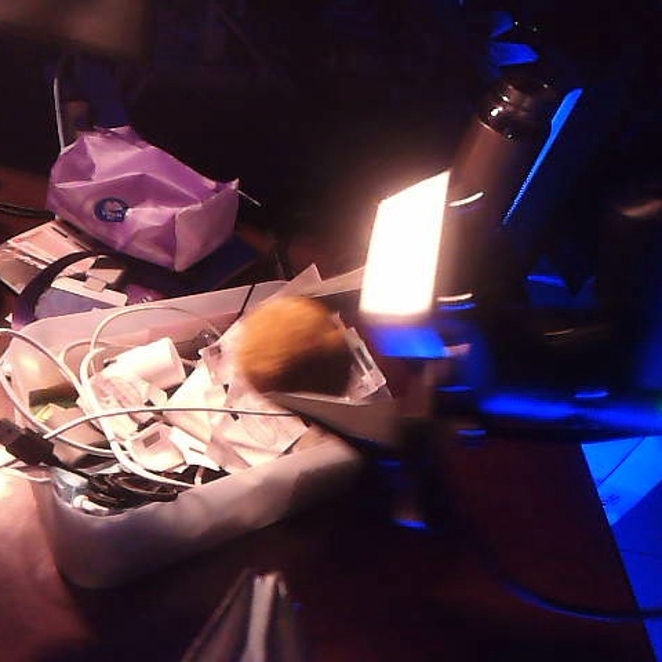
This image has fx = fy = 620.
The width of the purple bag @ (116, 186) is 9.5 cm.
